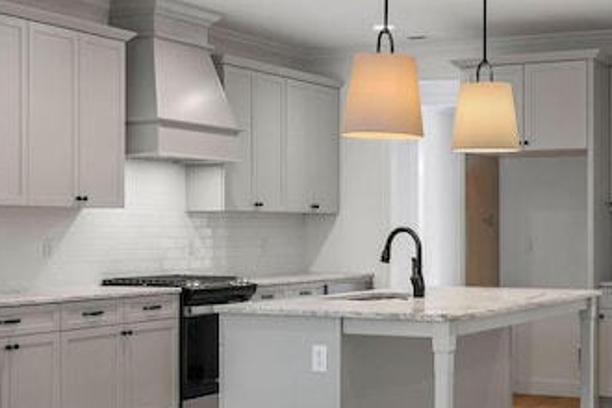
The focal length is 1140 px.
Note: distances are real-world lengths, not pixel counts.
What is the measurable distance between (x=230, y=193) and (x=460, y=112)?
7.56 ft

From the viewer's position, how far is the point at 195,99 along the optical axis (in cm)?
720

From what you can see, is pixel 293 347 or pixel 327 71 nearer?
pixel 293 347

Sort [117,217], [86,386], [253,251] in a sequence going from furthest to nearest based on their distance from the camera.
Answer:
1. [253,251]
2. [117,217]
3. [86,386]

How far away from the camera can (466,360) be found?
19.6 ft

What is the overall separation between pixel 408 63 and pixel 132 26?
2625 mm

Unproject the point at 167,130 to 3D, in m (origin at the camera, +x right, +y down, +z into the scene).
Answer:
(-0.82, -0.43, 6.92)

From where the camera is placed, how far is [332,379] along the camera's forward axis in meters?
4.70

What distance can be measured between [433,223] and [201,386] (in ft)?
10.8

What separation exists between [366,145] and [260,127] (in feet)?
3.79

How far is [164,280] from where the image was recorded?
6.94 m

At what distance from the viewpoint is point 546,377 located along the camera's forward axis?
8.08 metres

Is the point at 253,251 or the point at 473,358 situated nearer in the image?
the point at 473,358

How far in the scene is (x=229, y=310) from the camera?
4.96 m

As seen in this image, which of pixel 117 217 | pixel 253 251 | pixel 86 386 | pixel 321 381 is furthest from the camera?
pixel 253 251

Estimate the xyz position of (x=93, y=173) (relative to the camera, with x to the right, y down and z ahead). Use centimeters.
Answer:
(-119, -17, 655)

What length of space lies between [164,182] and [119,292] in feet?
4.83

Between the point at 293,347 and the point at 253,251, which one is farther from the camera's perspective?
the point at 253,251

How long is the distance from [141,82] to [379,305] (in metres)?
2.64

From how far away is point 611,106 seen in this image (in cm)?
784

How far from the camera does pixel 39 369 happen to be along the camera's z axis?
5772 mm

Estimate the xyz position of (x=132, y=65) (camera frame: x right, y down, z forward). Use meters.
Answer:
(-1.04, -0.83, 7.01)

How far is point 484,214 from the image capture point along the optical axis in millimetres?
8569
